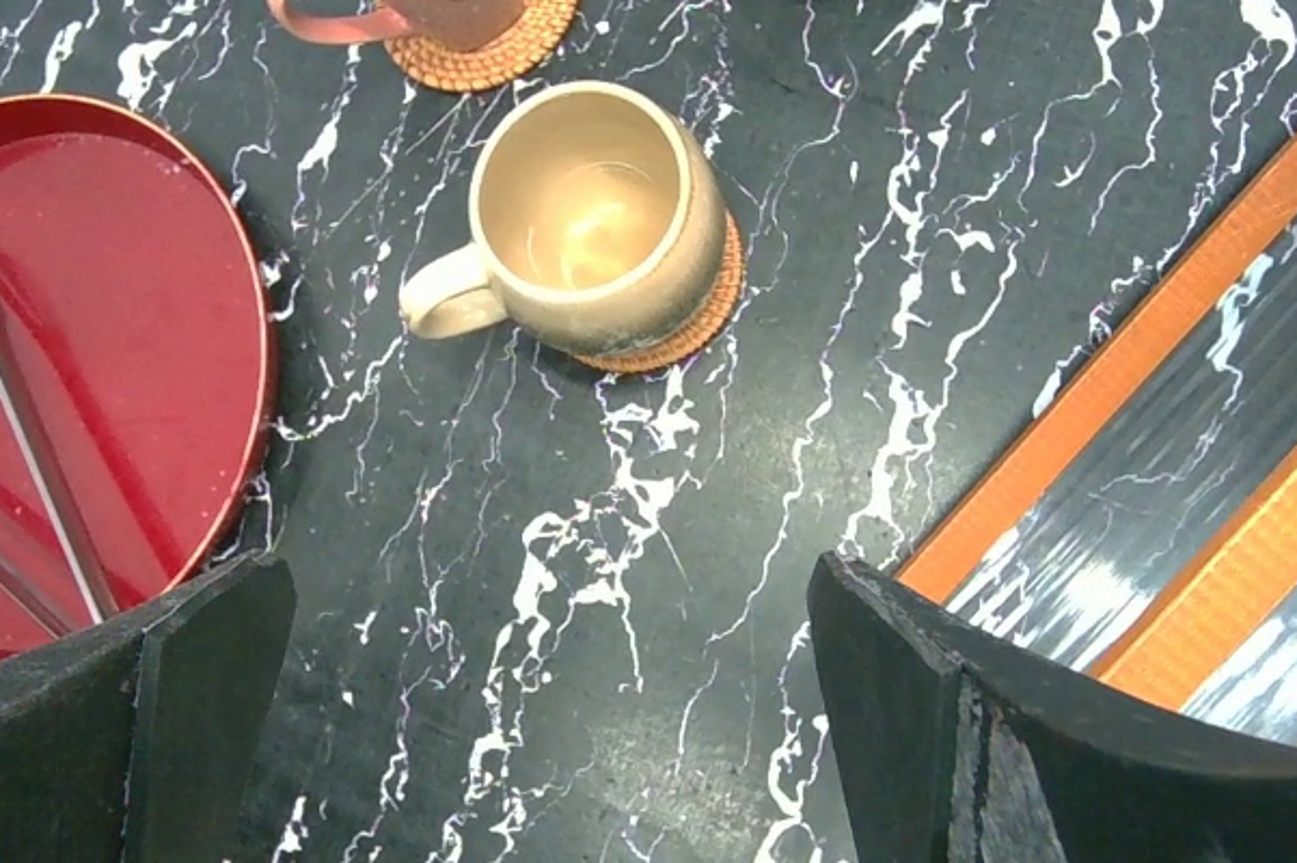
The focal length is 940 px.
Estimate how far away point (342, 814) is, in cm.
44.0
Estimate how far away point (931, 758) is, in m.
0.10
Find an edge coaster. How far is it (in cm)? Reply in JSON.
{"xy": [447, 70], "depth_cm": 46.5}
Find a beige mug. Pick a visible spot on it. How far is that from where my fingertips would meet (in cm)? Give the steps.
Where the fingertips would meet: pixel (543, 573), depth ≈ 14.9 cm
Beige mug: pixel (601, 139), depth ≈ 37.5 cm
Forward = object depth - fingertip depth = 37.5 - 14.9 = 22.6 cm
Right of the fingertips ≈ 1.1 cm
Down from the fingertips ≈ -14.7 cm
Straight-line distance = √(forward² + right² + down²) = √(22.6² + 1.1² + (-14.7)²) = 27.0 cm
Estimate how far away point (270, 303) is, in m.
0.48
